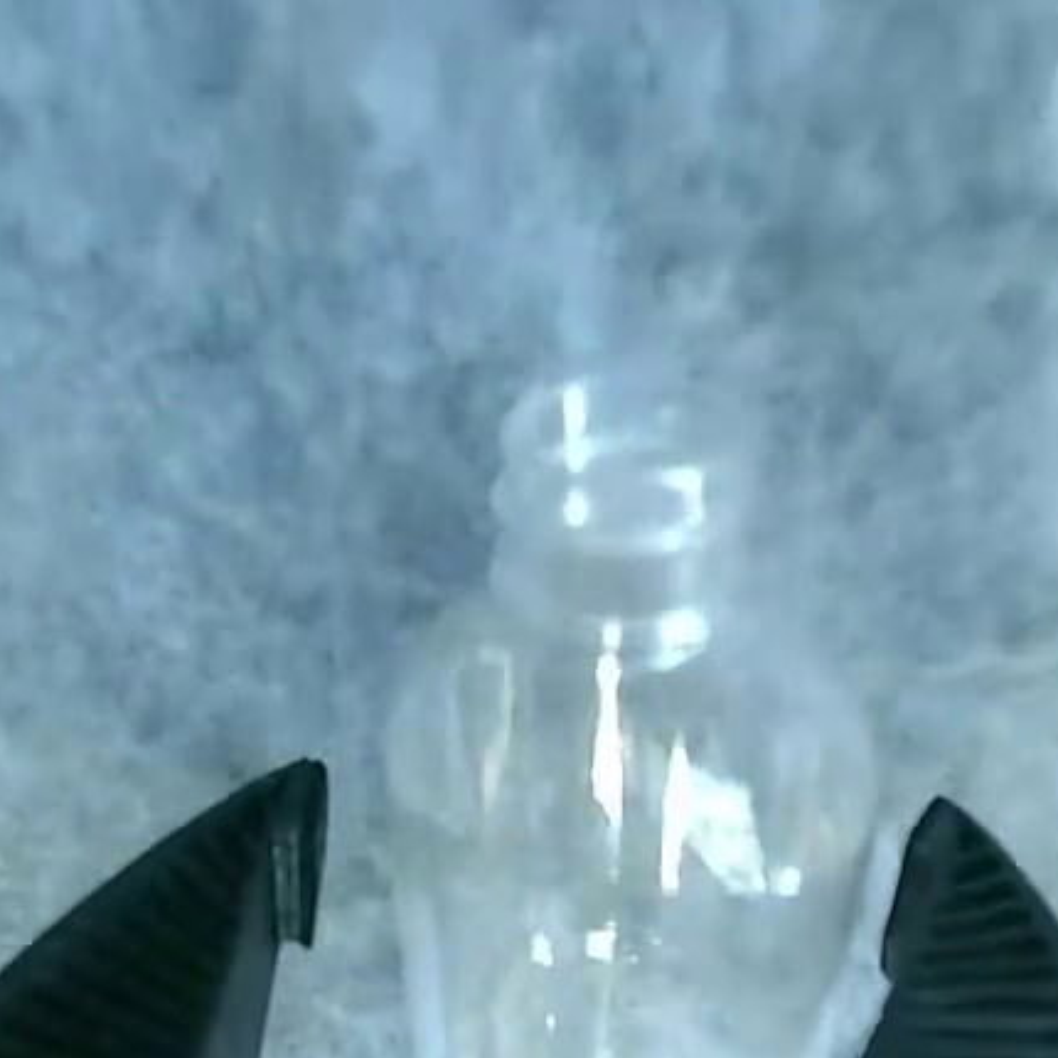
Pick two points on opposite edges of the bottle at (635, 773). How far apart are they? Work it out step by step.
Physical size ≈ 5.2 cm
Opposite edges: (389, 773), (872, 773)
Size in pixels = 872 − 389 = 483 px
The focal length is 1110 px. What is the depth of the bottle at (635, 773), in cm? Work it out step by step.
Depth = focal length × physical size / size in pixels = 1110 × 5.2 / 483 = 12.0 cm
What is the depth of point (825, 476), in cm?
10.3
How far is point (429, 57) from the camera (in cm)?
8.6
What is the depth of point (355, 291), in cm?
9.6
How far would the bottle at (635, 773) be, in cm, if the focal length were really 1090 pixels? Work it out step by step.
Depth = focal length × physical size / size in pixels = 1090 × 5.2 / 483 = 11.7 cm
